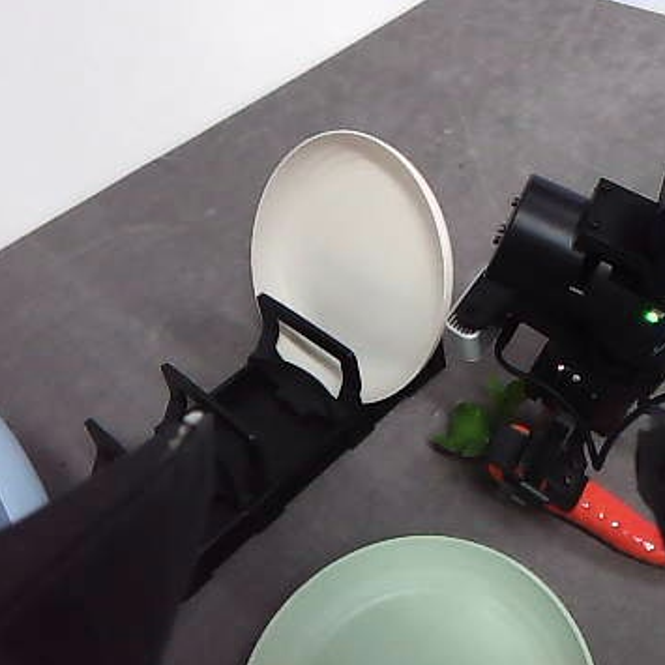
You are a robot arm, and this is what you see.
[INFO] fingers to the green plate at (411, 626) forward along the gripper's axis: 11.4 in.
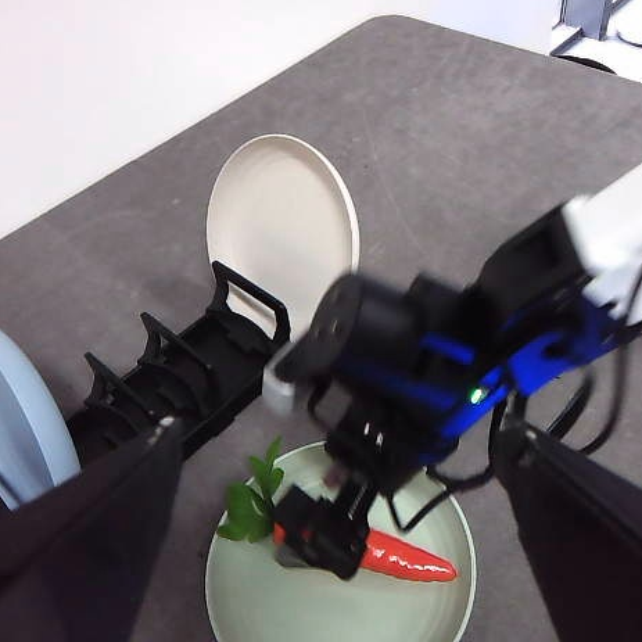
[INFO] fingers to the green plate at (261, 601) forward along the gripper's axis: 9.9 in.
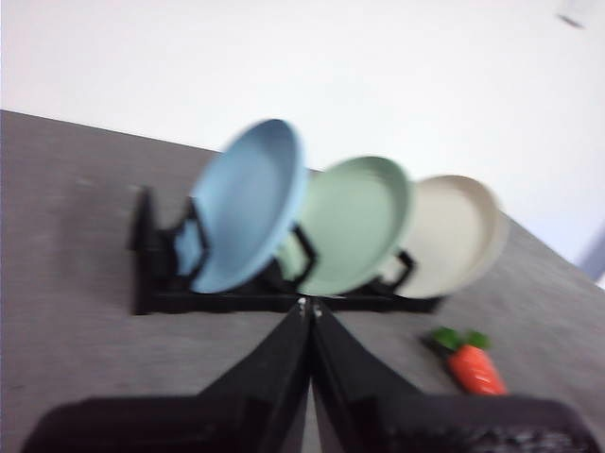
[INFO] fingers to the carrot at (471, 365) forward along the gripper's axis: 11.5 in.
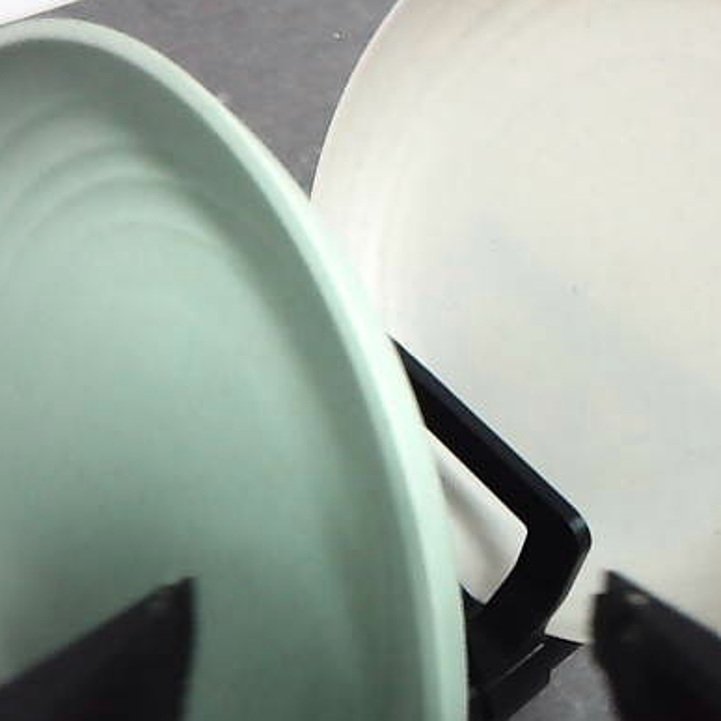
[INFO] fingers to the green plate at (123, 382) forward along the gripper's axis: 2.1 in.
